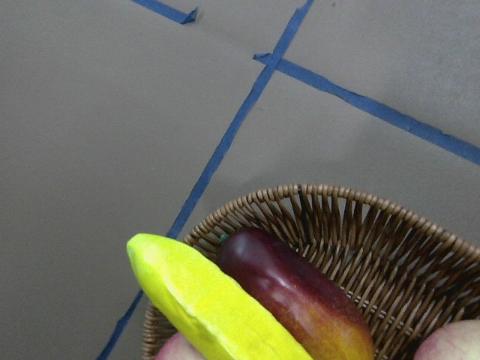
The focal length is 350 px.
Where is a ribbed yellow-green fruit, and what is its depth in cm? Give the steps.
Pixel: (205, 304)
Edge pixels: (186, 337), (236, 282)
Span in the image = sqrt((236 - 186)^2 + (337 - 282)^2) = 74 px
Physical span: about 3.7 cm
Distance from the camera = focal length * physical span / span in the image = 350 * 3.7 / 74 = 17.5 cm
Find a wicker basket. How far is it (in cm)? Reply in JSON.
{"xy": [409, 273], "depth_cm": 22.2}
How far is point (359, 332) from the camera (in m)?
0.195
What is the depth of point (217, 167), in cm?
28.4
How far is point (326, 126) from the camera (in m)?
0.258
